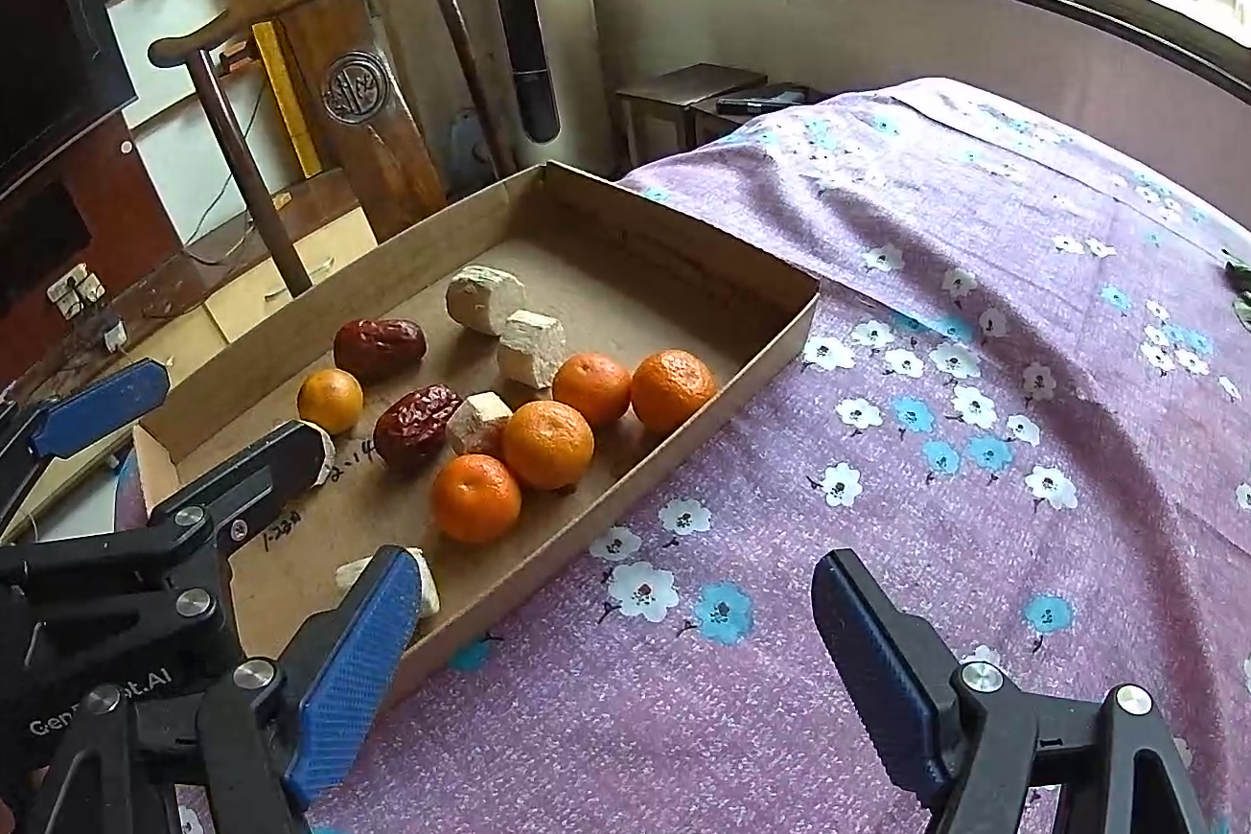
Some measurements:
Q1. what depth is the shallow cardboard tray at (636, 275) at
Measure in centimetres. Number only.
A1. 32.6

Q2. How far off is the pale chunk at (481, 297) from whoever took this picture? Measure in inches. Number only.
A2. 10.8

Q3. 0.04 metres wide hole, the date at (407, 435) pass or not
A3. Yes.

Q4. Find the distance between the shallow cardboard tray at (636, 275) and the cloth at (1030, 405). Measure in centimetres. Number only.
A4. 22.4

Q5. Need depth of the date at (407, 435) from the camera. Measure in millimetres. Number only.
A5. 235

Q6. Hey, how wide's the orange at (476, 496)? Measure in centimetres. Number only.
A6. 3.4

